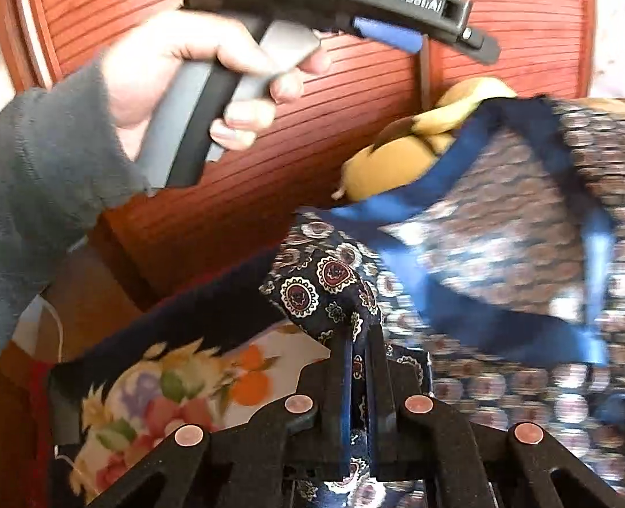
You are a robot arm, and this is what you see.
Which is the more faraway one, point column 434, row 82 or point column 424, row 402?
Point column 434, row 82
Which is nearest the camera out of point column 347, row 386 and point column 365, row 48?
Point column 347, row 386
Kindly provide the distance between point column 434, row 82 and point column 424, row 402.
Approximately 66.9 centimeters
How far is point column 559, row 24 from me, looking through this camera?
Approximately 62.4 centimeters
what depth is point column 185, row 275 at
Approximately 65.5 centimeters
Need depth of point column 204, row 126 from the camera.
Approximately 16.3 centimeters
Point column 347, row 386 from point column 185, row 275, distance?
Approximately 62.1 centimeters
